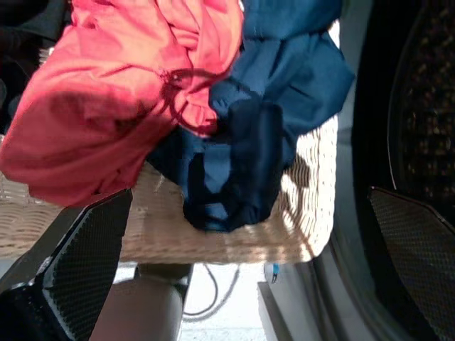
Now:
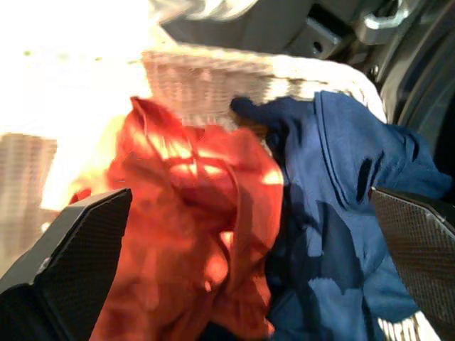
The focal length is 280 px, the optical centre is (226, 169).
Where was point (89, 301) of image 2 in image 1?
on the gripper
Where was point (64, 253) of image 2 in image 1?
on the gripper
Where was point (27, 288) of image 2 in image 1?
on the gripper
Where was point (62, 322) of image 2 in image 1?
on the gripper
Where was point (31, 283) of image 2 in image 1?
on the gripper
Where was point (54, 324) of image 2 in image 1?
on the gripper
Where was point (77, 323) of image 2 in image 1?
on the gripper
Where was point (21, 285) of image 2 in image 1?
on the gripper
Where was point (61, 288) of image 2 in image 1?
on the gripper
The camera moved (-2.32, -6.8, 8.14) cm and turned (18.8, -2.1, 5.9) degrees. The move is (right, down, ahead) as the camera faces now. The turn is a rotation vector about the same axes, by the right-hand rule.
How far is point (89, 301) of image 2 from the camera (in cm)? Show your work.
Match in image 1: it moves with the camera, so can't triangulate
Depth ~ 7.5 cm
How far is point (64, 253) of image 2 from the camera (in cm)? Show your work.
Match in image 1: it moves with the camera, so can't triangulate
Depth ~ 6.6 cm
